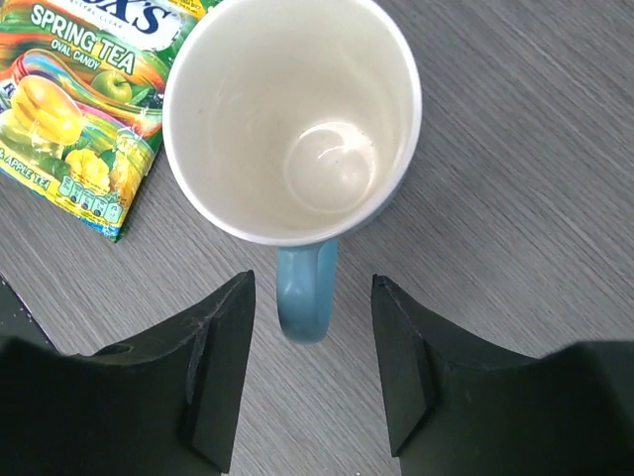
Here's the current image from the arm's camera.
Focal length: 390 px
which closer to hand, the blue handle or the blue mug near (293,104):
The blue handle.
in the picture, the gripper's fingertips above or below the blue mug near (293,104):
Below.
